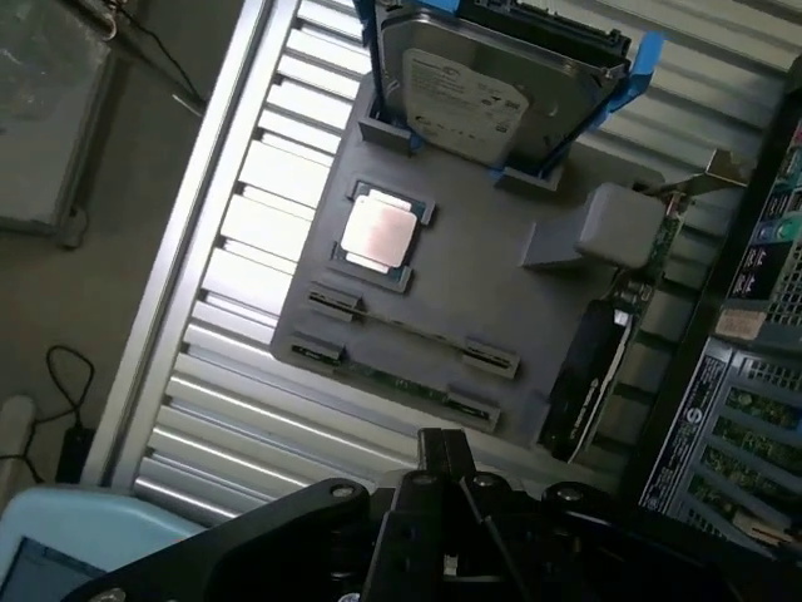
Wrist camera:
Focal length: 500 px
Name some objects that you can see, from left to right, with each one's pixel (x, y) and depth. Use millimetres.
- light blue device: [54, 541], 310 mm
- black power adapter: [77, 443], 1214 mm
- computer processor chip: [379, 231], 321 mm
- gray plastic tray: [466, 277], 334 mm
- computer processor chip: [491, 83], 215 mm
- black computer case: [718, 452], 301 mm

